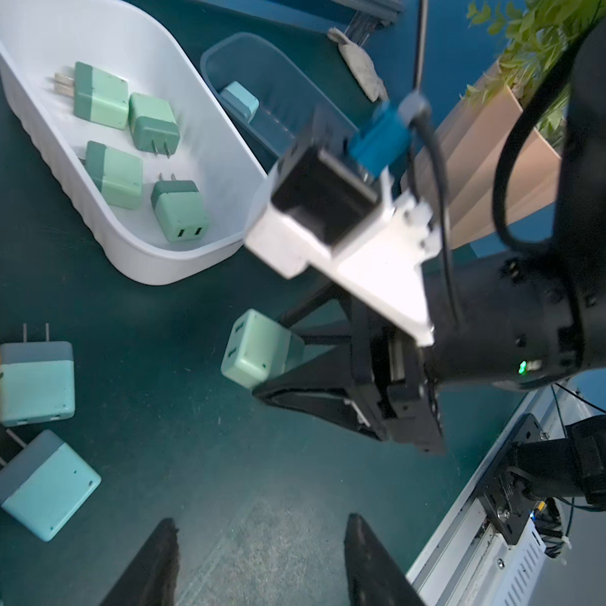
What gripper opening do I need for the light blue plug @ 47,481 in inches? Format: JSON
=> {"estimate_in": 1.7}
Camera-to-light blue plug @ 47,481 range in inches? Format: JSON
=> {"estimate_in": 7.5}
